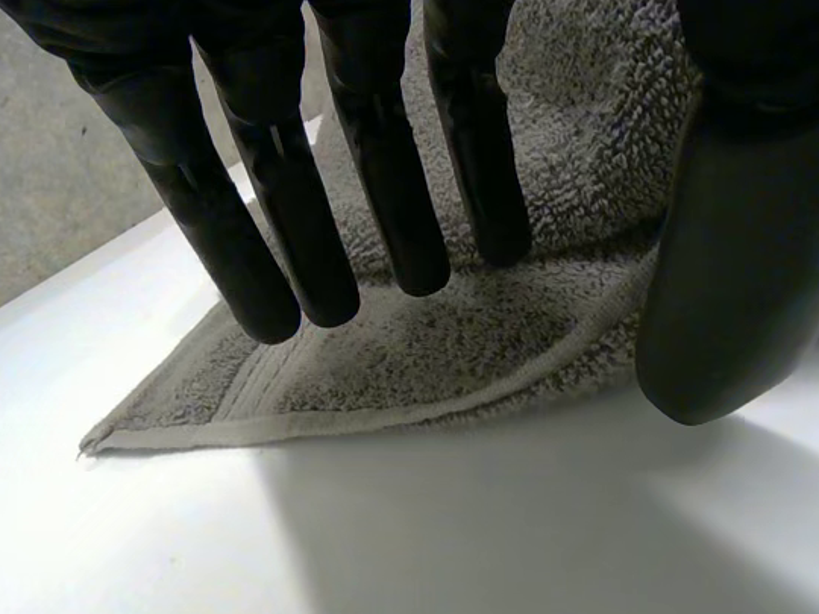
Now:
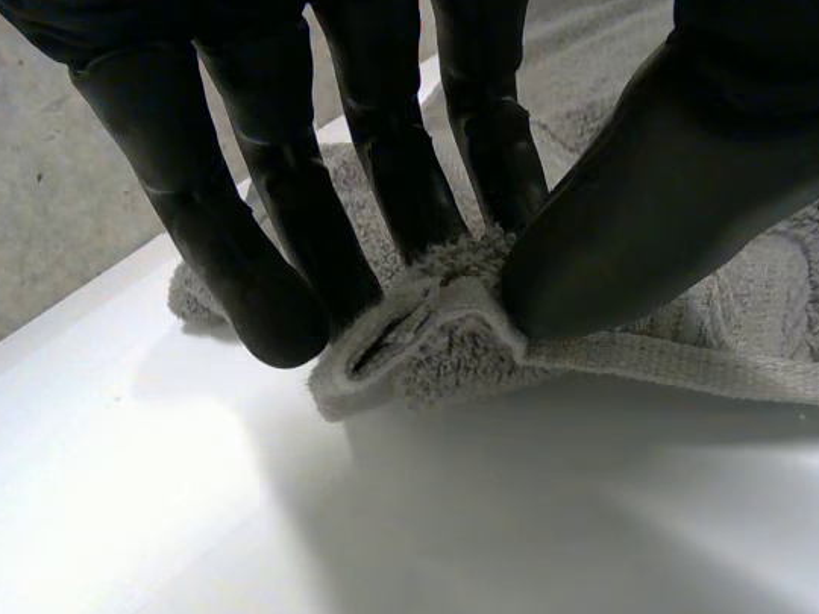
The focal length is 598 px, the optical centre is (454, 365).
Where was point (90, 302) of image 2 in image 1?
[124, 248]
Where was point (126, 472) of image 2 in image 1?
[149, 369]
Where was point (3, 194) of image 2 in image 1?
[51, 146]
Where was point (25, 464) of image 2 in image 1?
[64, 370]
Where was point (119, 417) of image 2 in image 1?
[145, 332]
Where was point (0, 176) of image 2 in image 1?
[49, 129]
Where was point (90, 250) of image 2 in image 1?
[126, 202]
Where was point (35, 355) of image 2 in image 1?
[74, 290]
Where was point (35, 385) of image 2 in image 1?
[74, 313]
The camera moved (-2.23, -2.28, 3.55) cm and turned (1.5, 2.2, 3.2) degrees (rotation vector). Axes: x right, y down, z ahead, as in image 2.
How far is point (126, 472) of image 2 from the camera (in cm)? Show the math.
In image 1: (149, 369)
Lens distortion: small
With the camera's turn undone = (149, 369) rotated by (-1.5, -2.2, -3.2) degrees = (120, 403)
Shift in y = 403 - 472 = -69 px
Pixels from centre = 403 - 365 = 38 px
Depth = (focal length · move down - pixels from centre · move ahead) / shift = (598 · (-2.28) - 38 · 3.55) / (-69) = (-1363.44 - 134.9) / (-69) = -1498.34 / (-69) = 21.7 cm
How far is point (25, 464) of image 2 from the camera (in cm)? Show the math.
In image 1: (64, 370)
Lens distortion: small
With the camera's turn undone = (64, 370) rotated by (-1.5, -2.2, -3.2) degrees = (31, 409)
Shift in y = 409 - 464 = -55 px
Pixels from centre = 409 - 365 = 44 px
Depth = (focal length · move down - pixels from centre · move ahead) / shift = (598 · (-2.28) - 44 · 3.55) / (-55) = (-1363.44 - 156.2) / (-55) = -1519.64 / (-55) = 27.6 cm
